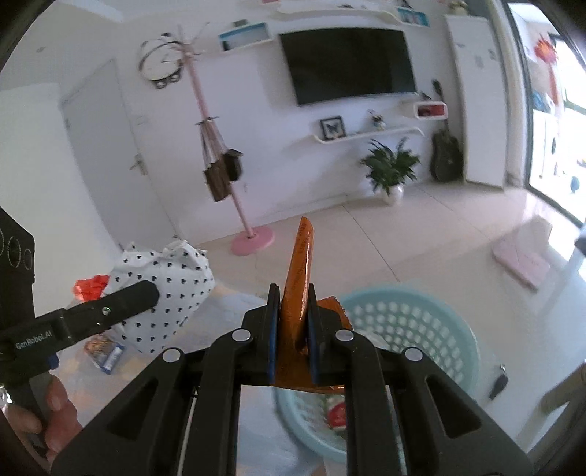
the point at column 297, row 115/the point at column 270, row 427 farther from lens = the point at column 297, row 115
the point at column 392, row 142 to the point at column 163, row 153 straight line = 1.90 m
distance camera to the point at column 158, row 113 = 1.33 m
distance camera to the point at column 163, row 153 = 1.51 m
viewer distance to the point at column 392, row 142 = 1.67 m
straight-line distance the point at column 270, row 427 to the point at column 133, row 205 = 2.17 m
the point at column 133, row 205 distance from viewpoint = 1.70 m
